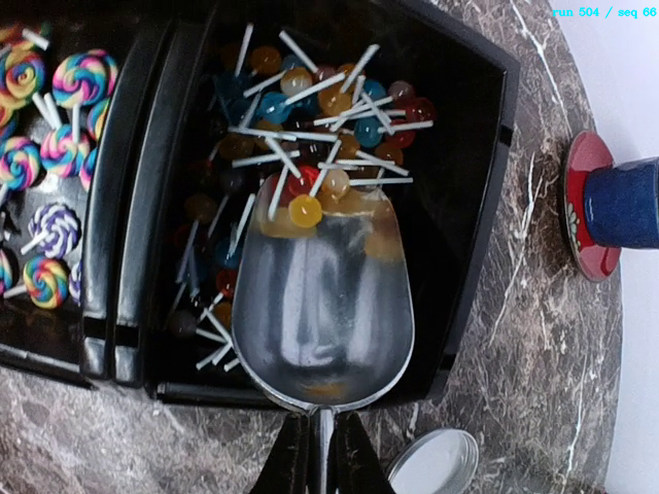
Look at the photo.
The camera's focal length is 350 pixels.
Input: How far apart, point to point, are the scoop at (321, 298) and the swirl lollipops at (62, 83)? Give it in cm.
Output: 14.7 cm.
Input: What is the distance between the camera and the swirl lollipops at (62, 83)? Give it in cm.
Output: 11.5 cm.
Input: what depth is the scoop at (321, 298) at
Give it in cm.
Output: 13.1 cm.
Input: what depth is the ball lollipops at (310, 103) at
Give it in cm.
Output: 14.6 cm.
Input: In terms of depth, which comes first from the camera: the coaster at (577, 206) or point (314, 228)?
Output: Point (314, 228).
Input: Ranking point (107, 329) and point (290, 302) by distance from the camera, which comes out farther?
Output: Point (290, 302).
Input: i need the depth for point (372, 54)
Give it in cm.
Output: 12.9 cm.
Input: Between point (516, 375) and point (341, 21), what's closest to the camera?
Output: Point (341, 21).
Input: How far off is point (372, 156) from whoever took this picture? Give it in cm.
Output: 15.5 cm.
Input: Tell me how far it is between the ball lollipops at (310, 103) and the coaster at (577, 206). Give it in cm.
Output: 29.0 cm.
